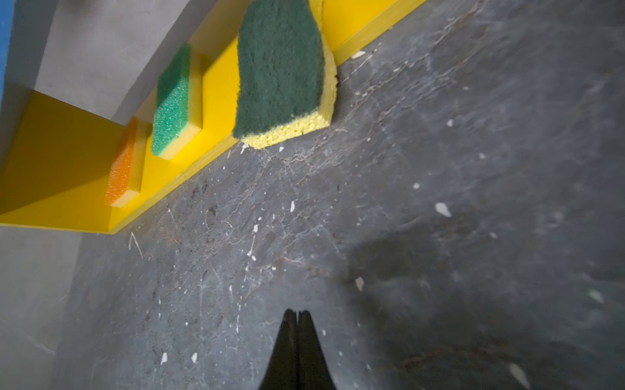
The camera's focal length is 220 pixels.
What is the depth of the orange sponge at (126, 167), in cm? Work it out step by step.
Physical size ≈ 12.7 cm
Edges: (120, 207), (135, 118)
Size in pixels = √((135 - 120)² + (207 - 118)²) = 90 px
Depth = focal length × physical size / size in pixels = 220 × 12.7 / 90 = 31.0 cm
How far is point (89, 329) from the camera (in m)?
0.357
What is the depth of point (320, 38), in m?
0.116
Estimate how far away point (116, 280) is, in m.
0.324
